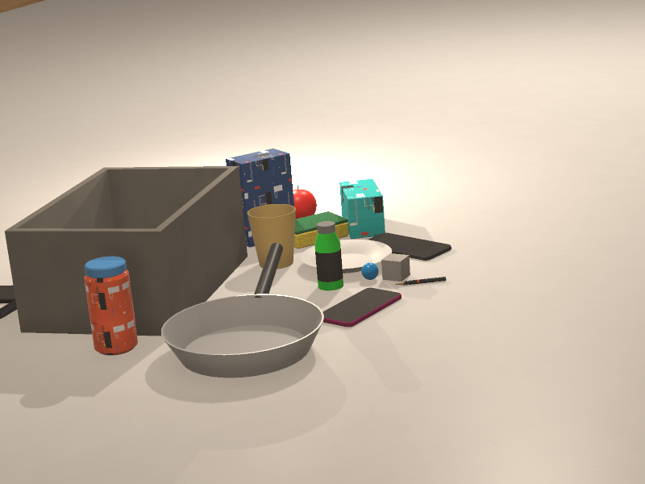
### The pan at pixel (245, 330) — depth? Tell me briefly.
Maybe 6.4 ft.

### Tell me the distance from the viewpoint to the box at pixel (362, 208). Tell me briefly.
Close to 7.7 ft.

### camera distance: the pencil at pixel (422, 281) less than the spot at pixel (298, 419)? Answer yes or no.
No.

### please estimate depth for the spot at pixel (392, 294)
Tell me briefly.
Roughly 6.7 ft.

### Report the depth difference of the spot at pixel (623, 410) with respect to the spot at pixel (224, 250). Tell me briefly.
Something like -1.9 ft.

